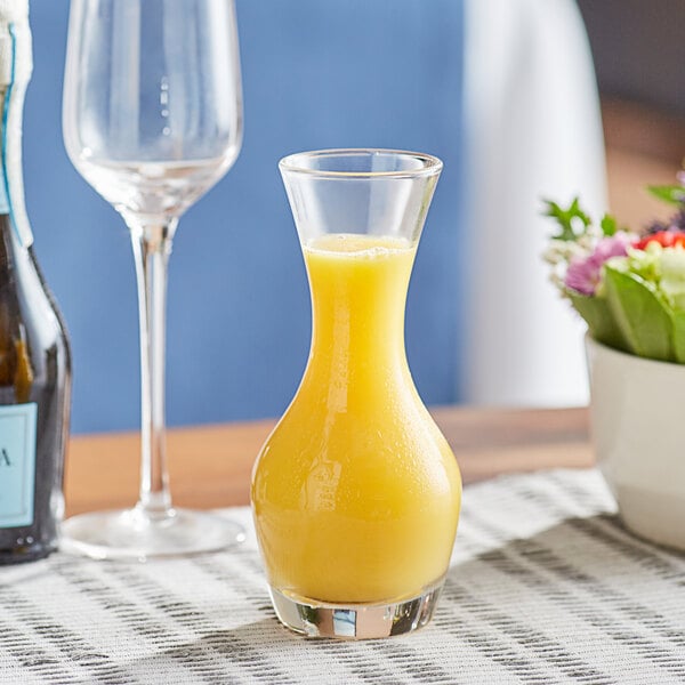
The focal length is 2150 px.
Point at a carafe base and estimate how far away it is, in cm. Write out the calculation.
Location: (356, 614)
Endpoints: (279, 617), (434, 610)
Span in the image = sqrt((434 - 279)^2 + (617 - 610)^2) = 155 px
Actual span: about 5.1 cm
Depth = focal length * actual span / span in the image = 2150 * 5.1 / 155 = 70.7 cm
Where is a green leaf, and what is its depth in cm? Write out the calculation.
Location: (639, 314)
Endpoints: (607, 264), (668, 360)
Span in the image = sqrt((668 - 607)^2 + (360 - 264)^2) = 114 px
Actual span: about 4.1 cm
Depth = focal length * actual span / span in the image = 2150 * 4.1 / 114 = 77.3 cm
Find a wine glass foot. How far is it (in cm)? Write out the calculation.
Location: (148, 533)
Endpoints: (62, 536), (242, 533)
Span in the image = sqrt((242 - 62)^2 + (536 - 533)^2) = 180 px
Actual span: about 6.7 cm
Depth = focal length * actual span / span in the image = 2150 * 6.7 / 180 = 80.0 cm
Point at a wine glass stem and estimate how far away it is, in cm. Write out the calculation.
Location: (152, 359)
Endpoints: (152, 222), (154, 518)
Span in the image = sqrt((154 - 152)^2 + (518 - 222)^2) = 296 px
Actual span: about 11.2 cm
Depth = focal length * actual span / span in the image = 2150 * 11.2 / 296 = 81.4 cm
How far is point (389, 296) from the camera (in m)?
0.70
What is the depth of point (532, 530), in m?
0.81
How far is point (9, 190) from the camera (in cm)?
77.1
